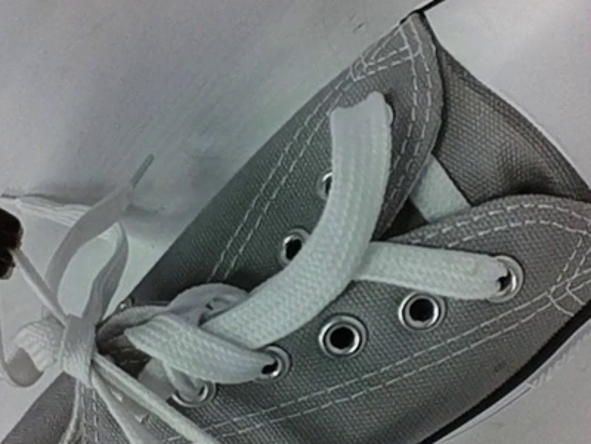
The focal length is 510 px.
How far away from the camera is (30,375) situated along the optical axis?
108mm

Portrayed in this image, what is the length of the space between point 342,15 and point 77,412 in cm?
14.2

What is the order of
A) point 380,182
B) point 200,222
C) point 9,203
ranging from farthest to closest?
point 9,203, point 200,222, point 380,182

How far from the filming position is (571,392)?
0.385ft

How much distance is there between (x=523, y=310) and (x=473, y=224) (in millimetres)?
21

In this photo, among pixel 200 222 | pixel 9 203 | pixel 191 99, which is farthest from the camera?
pixel 9 203

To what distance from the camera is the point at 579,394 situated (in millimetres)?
116

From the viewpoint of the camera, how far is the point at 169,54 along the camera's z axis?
0.610 ft

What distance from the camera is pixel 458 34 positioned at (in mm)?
145

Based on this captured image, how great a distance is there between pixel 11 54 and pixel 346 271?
0.24 metres

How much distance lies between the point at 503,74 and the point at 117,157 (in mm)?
139

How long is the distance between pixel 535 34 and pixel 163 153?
131mm

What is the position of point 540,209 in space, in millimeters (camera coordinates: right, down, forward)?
(47, -3, 90)

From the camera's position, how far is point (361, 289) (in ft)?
0.31

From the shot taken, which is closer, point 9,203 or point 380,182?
point 380,182

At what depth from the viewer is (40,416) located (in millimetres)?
116

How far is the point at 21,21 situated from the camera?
23.4 cm

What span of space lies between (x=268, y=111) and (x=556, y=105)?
90 millimetres

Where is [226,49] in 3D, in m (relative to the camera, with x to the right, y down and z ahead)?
(-0.025, -0.062, 0.176)

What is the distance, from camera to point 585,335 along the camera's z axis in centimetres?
11.8

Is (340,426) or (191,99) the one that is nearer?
(340,426)

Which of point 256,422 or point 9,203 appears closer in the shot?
point 256,422

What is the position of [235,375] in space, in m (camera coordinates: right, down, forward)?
(-0.011, 0.029, 0.093)
